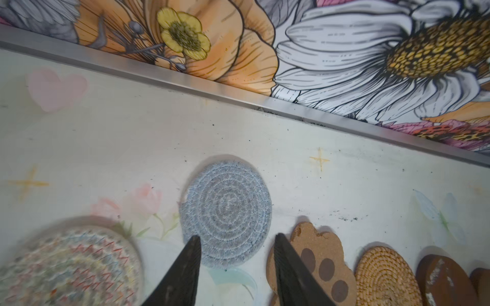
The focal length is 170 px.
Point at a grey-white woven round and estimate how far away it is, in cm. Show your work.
Position in the image: (225, 211)
Opposite edges: (196, 177), (256, 251)
Size in the image = √((256 − 196)² + (251 − 177)²) = 95 px
True size ≈ 10.3 cm
Distance = focal length × true size / size in the image = 170 × 10.3 / 95 = 18.4 cm
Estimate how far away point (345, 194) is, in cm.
25.2
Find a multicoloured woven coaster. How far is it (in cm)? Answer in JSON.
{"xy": [80, 267], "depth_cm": 14.7}
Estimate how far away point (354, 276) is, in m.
0.212
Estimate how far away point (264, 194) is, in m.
0.216
